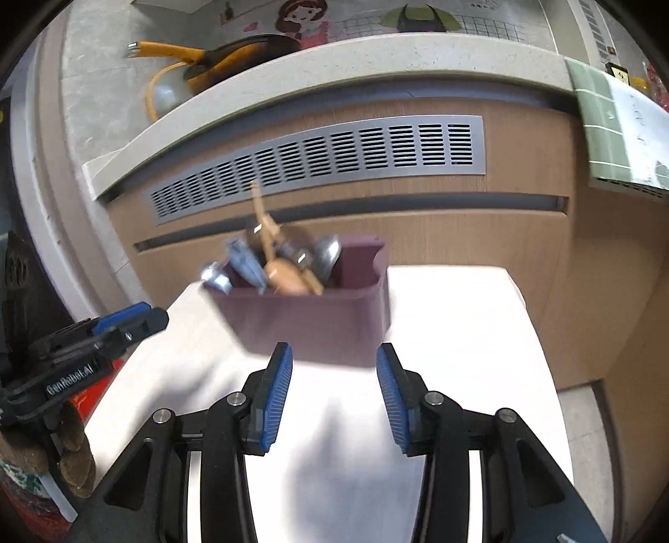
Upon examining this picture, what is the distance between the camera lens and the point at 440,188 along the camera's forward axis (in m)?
0.298

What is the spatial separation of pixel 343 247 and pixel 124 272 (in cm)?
61.4

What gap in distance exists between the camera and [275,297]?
0.212 meters

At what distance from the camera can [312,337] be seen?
0.234m

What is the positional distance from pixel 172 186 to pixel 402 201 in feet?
1.289

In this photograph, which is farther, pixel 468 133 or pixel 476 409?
pixel 468 133

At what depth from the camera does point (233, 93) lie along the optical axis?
0.821 feet

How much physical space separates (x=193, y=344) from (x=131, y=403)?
13.7 centimetres

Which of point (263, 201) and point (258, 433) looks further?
point (263, 201)

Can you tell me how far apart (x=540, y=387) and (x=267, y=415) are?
247 millimetres

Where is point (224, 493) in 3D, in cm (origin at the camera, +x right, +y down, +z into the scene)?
(-2.5, 4.8, 4.1)

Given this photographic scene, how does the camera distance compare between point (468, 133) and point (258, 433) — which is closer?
point (258, 433)

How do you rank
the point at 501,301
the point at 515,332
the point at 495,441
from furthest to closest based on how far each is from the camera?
1. the point at 501,301
2. the point at 515,332
3. the point at 495,441

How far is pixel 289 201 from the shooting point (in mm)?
357

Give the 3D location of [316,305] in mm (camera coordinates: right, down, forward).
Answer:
(-13, 17, 206)

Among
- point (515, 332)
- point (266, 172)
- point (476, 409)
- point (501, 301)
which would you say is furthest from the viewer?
point (266, 172)

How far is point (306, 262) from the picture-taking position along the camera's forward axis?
25.9cm

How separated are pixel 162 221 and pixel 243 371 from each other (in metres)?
0.363

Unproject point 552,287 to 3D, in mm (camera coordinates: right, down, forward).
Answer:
(373, 6, 320)

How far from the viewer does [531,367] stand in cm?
19.3

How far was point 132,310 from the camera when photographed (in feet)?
0.544

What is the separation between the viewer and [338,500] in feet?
0.475

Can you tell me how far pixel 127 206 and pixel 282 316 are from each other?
1.670 feet
